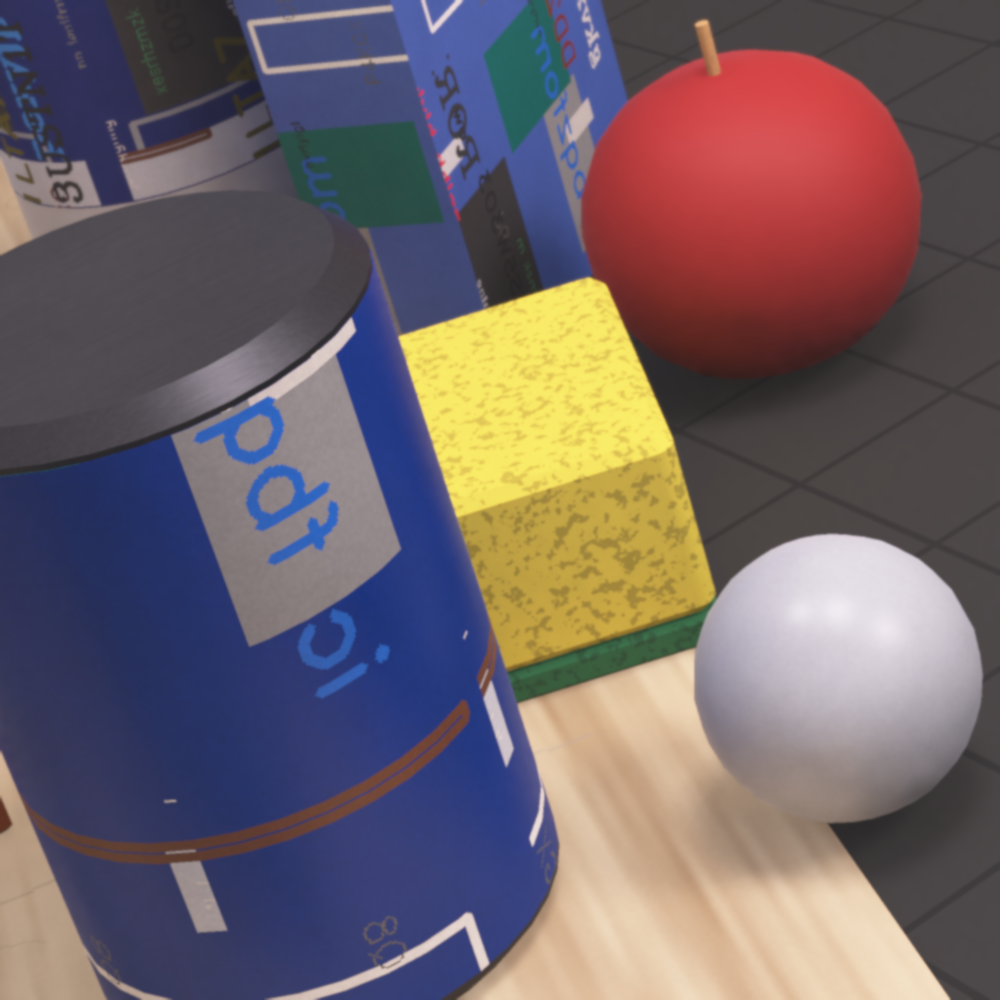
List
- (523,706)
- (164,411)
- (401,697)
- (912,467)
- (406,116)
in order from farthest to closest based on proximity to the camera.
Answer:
1. (406,116)
2. (912,467)
3. (523,706)
4. (401,697)
5. (164,411)

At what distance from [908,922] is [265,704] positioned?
0.100m

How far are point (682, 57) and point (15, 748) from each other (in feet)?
1.183

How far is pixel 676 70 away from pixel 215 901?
0.719 ft

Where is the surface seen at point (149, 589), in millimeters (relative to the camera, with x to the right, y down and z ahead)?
(-46, 12, 411)

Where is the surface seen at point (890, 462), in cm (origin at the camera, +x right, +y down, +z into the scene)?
(7.0, -0.7, 56.0)

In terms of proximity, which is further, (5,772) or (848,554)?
(5,772)

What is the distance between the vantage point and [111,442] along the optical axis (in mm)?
401

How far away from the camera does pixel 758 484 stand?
1.858 ft

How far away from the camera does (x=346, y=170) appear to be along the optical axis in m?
0.606

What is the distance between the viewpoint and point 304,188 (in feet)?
2.009

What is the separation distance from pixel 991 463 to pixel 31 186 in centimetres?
22.7

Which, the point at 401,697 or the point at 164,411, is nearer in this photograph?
the point at 164,411

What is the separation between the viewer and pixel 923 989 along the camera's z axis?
43.2 centimetres

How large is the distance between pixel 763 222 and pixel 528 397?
6.4 cm

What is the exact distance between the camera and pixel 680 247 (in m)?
0.567

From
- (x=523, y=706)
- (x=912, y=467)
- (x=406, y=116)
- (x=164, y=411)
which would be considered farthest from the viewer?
(x=406, y=116)

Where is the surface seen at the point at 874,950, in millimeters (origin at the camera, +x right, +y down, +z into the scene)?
(53, 64, 442)

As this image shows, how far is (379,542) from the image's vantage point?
42.5 centimetres

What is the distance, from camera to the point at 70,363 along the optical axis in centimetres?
41.7

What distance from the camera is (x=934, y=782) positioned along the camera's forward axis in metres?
0.457

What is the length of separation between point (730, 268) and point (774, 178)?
1.8 cm
